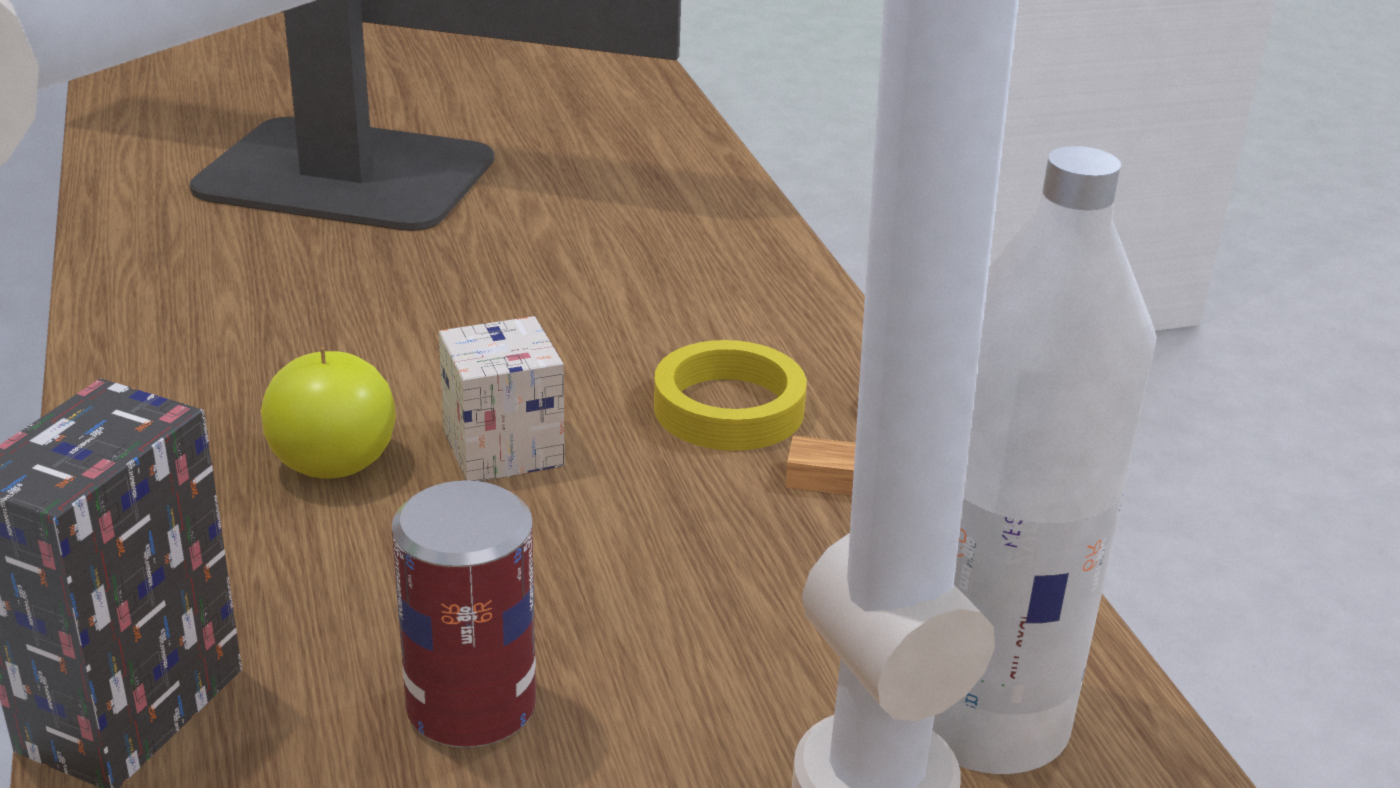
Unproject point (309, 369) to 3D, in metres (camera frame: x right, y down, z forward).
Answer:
(-0.234, -0.015, 0.961)

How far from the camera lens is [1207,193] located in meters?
2.652

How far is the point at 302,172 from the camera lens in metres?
1.343

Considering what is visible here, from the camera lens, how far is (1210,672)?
2.031 metres

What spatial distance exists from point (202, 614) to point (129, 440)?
0.362ft

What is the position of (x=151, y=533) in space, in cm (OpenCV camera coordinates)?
(-25.4, 6.5, 74.3)

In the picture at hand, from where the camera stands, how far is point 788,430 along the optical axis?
1048 millimetres

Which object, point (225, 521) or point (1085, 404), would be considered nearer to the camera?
point (1085, 404)

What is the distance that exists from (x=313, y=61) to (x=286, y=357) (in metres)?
0.299

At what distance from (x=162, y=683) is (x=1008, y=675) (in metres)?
0.408

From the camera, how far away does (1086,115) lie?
2.502m

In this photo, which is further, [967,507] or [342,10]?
[342,10]

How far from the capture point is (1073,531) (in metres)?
0.723

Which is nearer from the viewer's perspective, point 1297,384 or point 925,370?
point 925,370

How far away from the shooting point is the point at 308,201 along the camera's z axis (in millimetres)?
1302

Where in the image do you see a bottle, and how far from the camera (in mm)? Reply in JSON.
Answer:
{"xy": [1047, 462], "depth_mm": 701}

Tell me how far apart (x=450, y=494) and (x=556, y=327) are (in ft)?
1.312

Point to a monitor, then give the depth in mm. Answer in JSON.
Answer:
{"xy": [396, 160], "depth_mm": 1377}

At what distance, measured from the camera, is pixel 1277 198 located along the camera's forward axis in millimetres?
3276
